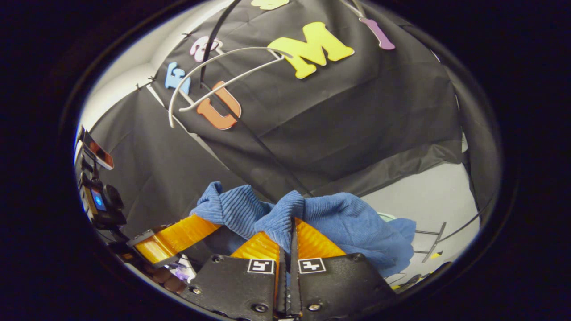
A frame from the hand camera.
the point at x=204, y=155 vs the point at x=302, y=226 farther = The point at x=204, y=155.
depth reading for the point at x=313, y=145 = 891 millimeters.
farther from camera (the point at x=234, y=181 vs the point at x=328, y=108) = The point at x=234, y=181.
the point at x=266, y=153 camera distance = 889 millimeters.
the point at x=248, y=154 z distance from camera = 907 millimeters.
